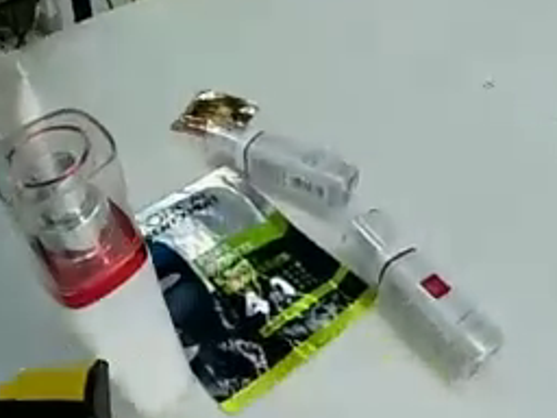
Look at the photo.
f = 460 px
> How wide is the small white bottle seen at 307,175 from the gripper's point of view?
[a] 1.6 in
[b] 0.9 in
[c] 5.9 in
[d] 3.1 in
a
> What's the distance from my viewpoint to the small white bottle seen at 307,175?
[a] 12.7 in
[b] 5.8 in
a
